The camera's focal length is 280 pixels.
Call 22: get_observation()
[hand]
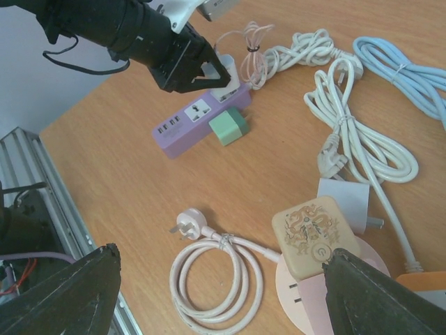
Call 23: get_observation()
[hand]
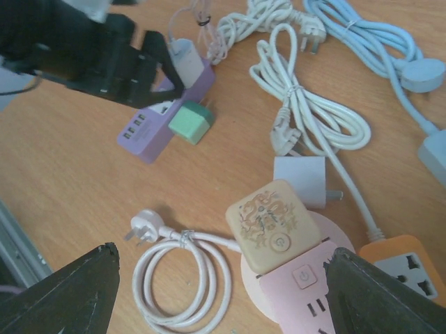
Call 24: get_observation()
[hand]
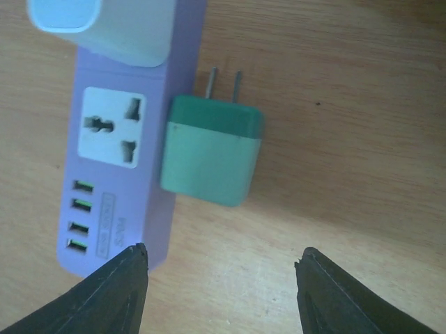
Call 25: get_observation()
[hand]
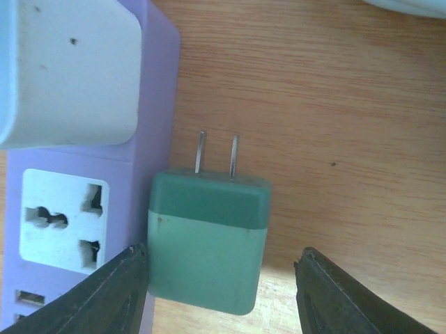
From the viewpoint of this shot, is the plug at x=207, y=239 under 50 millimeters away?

nope

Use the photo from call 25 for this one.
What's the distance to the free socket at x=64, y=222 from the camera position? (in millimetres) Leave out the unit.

96

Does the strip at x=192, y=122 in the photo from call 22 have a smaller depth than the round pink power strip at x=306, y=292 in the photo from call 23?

nope

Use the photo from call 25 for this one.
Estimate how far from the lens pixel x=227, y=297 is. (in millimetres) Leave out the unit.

90

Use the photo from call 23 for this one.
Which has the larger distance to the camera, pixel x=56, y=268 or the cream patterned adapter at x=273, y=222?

pixel x=56, y=268

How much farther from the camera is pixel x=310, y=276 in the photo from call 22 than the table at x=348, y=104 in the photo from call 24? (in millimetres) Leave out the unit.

78

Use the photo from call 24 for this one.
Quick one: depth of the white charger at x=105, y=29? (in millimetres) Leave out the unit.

86

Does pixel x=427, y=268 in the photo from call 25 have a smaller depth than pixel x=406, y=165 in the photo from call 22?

yep

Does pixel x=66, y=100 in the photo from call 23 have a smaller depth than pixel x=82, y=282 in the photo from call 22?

nope

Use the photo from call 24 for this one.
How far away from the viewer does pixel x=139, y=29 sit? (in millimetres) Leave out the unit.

99

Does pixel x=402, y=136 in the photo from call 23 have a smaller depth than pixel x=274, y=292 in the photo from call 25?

nope

